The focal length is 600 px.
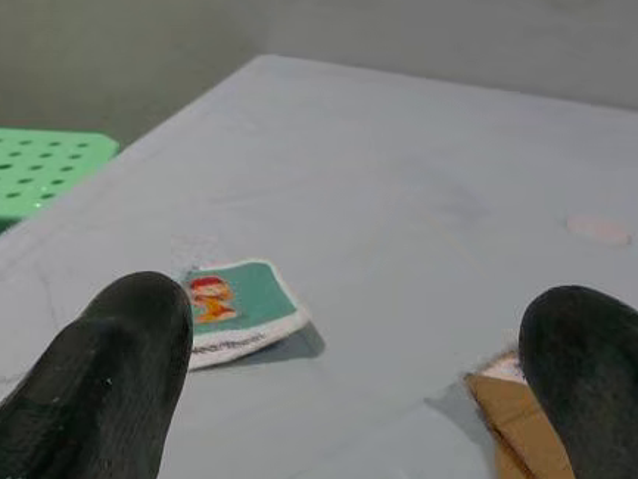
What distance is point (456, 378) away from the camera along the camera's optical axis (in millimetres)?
295

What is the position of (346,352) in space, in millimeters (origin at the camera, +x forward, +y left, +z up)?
(305, -14, -58)

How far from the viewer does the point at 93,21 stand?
87.8 cm

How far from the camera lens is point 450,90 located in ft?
2.819

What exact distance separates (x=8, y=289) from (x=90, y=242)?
6.2 centimetres

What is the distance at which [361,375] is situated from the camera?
0.956 ft

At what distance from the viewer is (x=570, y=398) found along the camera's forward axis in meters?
0.088

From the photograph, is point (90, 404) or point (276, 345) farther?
point (276, 345)

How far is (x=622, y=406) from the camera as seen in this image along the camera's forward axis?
0.246 ft

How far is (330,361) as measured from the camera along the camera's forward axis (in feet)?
0.977

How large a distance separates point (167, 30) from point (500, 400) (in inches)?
30.64

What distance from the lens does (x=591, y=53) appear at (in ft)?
2.861

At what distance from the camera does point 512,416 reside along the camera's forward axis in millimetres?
261

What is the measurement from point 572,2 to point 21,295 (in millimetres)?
836

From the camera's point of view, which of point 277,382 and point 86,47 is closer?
point 277,382

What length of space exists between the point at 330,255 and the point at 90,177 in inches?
7.77

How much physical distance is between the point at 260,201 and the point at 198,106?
25.2 centimetres

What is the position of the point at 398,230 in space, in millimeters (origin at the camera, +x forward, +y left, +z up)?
(426, -56, 6)

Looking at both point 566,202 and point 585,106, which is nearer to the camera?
point 566,202

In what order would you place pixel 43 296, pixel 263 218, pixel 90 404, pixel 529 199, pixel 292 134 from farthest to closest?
pixel 292 134
pixel 529 199
pixel 263 218
pixel 43 296
pixel 90 404

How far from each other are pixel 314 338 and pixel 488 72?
69.0 cm

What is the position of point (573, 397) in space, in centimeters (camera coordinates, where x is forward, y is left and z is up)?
(8.8, -3.8, -2.3)

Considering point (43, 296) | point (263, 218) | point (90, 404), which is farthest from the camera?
point (263, 218)
